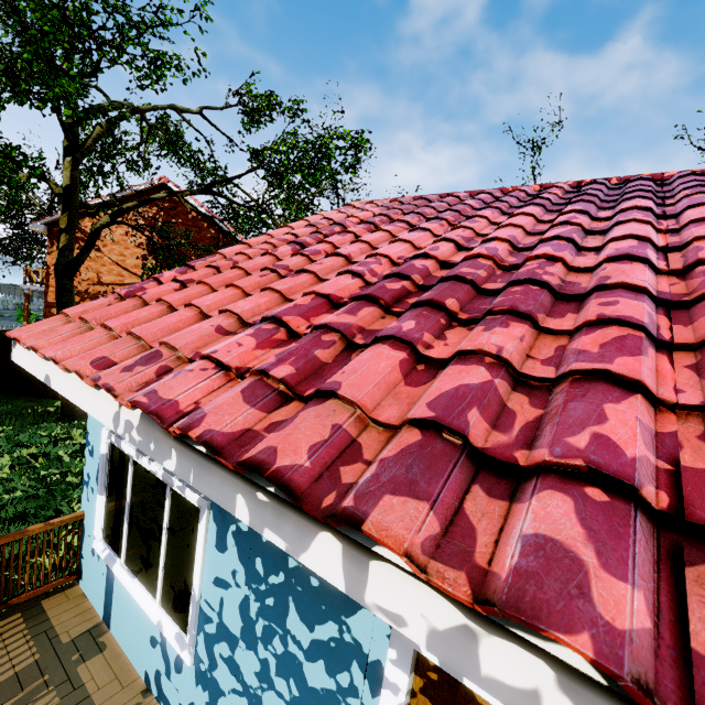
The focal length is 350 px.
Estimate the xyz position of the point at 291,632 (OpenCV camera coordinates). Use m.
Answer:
(-0.38, 1.76, 2.21)

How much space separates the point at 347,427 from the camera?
1538 millimetres

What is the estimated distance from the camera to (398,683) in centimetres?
174

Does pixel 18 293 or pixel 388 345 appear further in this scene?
pixel 18 293

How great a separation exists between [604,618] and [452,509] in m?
0.44

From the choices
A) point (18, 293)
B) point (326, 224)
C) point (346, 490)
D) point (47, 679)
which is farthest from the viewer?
point (18, 293)

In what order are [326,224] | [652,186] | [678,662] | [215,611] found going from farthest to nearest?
[326,224], [652,186], [215,611], [678,662]

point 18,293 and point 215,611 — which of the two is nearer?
point 215,611

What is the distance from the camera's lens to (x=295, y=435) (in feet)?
4.79

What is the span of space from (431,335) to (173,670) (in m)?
3.57

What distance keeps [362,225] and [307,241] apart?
841 millimetres

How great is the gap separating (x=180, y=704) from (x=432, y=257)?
441 centimetres

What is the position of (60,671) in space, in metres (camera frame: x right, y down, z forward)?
(-2.74, 2.98, 3.30)

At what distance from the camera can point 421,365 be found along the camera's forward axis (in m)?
1.93

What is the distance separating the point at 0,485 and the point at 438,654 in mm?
9612

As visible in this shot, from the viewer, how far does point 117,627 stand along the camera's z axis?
365 cm

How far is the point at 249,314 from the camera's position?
290 cm

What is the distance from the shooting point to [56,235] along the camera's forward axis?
1703 cm

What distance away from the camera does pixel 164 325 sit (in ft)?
9.66

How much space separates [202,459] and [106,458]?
2.96m

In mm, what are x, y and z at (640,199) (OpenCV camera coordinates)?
(2943, -1559, 3602)

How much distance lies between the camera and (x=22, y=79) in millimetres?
8469

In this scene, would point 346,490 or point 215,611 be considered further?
point 215,611
